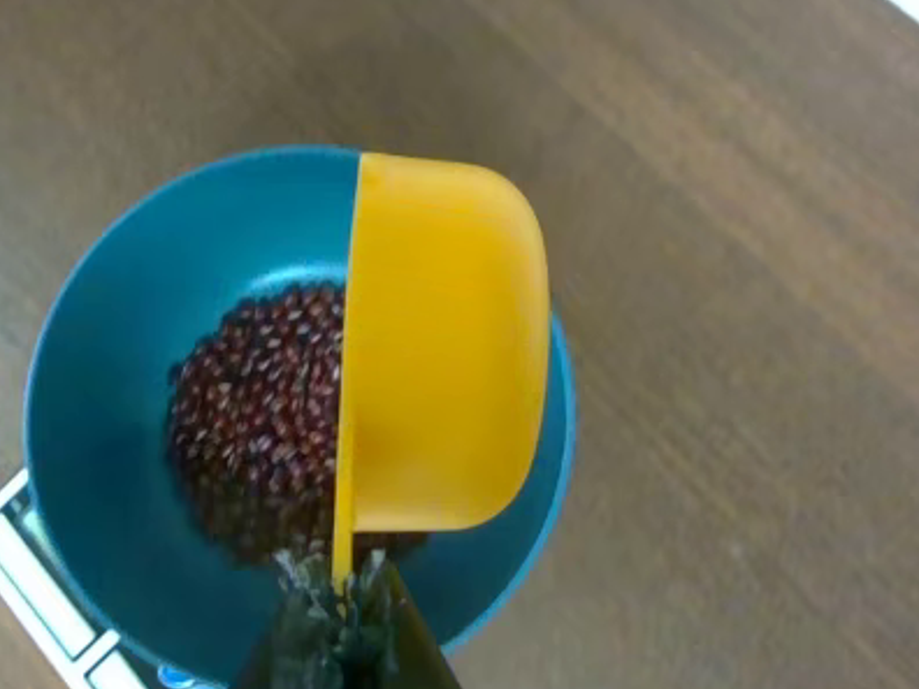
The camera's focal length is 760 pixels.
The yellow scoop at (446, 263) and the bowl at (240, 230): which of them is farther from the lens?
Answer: The bowl lies farther out.
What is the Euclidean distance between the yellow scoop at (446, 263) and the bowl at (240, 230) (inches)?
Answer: Just about 7 in.
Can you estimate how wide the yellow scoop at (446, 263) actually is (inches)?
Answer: roughly 1 in
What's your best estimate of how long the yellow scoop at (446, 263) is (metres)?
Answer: close to 0.06 m
